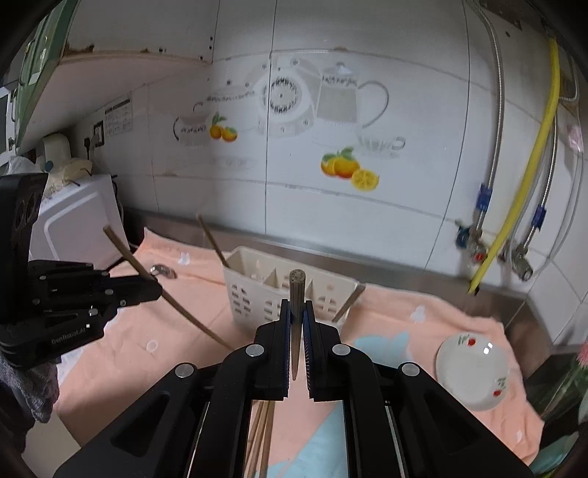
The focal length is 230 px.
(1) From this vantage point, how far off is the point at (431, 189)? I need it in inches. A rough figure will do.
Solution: 12 in.
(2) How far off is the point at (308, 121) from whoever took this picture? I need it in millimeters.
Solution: 324 mm.
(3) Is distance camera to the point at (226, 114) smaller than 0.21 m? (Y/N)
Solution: N.
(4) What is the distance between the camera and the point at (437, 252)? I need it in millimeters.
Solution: 362 mm.
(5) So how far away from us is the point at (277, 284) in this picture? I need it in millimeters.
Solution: 368 mm.
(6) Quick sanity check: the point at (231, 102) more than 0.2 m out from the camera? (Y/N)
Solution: Y.
